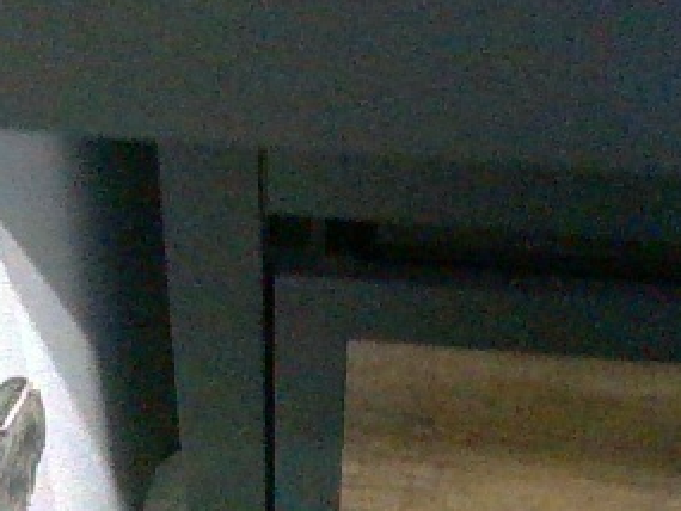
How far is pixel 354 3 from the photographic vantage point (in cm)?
20.2

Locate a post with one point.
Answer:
[221,473]

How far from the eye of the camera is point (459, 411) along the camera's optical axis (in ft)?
1.030

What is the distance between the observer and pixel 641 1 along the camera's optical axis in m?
0.197

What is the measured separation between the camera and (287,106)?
0.217 metres

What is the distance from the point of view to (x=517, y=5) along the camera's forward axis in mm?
199

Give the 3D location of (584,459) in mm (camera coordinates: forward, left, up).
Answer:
(320, -81, -68)

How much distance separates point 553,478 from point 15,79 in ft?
0.712

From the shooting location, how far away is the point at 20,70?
0.220 m

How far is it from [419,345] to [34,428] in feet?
0.675

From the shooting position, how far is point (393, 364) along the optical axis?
305 millimetres

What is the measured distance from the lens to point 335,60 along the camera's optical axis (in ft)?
0.687

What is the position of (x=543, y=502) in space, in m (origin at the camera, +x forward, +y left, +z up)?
(0.335, -0.071, -0.086)
